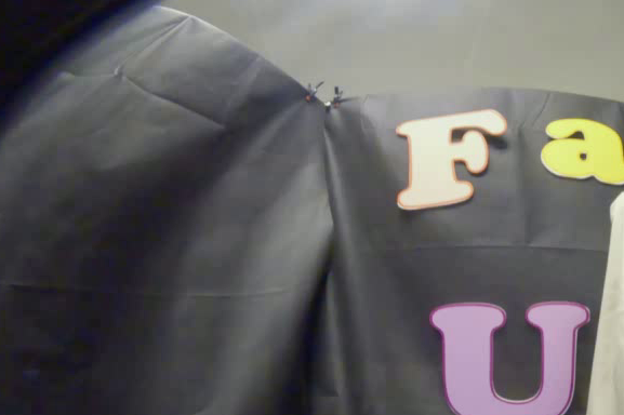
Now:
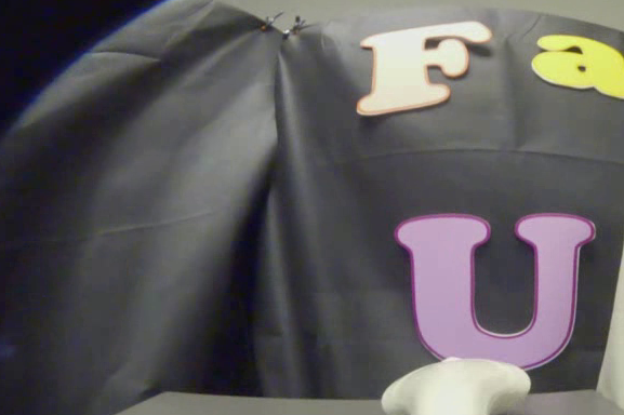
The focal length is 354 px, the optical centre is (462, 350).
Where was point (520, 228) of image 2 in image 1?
[530, 314]
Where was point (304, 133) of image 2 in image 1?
[351, 218]
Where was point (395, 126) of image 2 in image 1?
[429, 221]
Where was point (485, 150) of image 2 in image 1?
[501, 247]
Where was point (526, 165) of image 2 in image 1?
[535, 259]
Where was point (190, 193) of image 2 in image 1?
[264, 273]
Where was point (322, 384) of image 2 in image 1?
out of view
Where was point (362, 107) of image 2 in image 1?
[402, 201]
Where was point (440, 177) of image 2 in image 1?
[466, 270]
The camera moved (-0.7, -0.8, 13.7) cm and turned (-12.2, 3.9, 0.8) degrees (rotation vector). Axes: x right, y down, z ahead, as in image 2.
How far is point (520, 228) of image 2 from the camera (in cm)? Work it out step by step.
Same point in image 1: (530, 314)
Lens distortion: too large to triangulate
Depth ≈ 51.0 cm
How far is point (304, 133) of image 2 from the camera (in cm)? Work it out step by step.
Same point in image 1: (351, 218)
Lens distortion: too large to triangulate
Depth ≈ 47.1 cm
